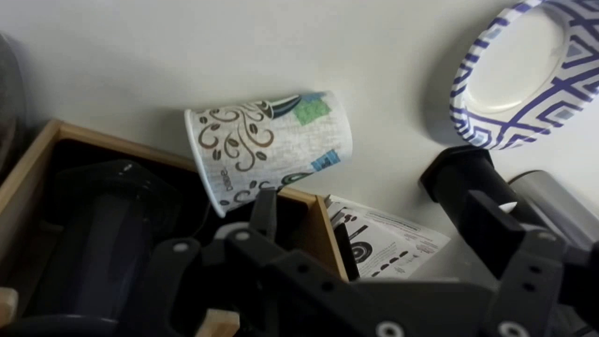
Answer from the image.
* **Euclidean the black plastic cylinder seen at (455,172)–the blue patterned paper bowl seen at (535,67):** 0.119m
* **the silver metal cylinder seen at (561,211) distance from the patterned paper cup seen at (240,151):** 0.363m
